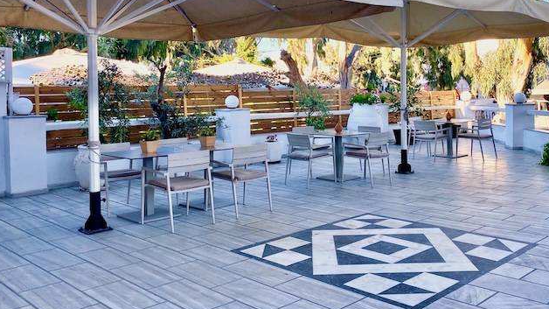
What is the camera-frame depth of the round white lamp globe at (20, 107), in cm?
625.0
